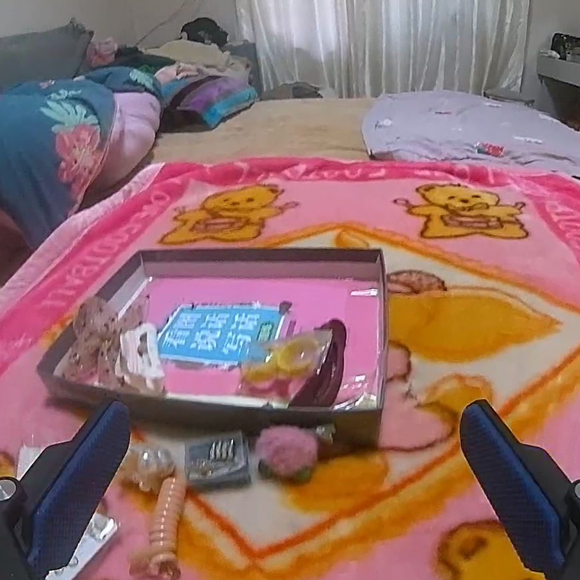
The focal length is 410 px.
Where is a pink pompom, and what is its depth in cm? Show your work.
Pixel: (285, 450)
Endpoints: (254, 451), (318, 451)
Apparent size = 318 - 254 = 64 px
Physical size ~ 4.2 cm
Distance from the camera = focal length * physical size / apparent size = 410 * 4.2 / 64 = 26.9 cm
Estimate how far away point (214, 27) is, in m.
2.335
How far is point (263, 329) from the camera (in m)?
0.393
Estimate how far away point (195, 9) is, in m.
2.290
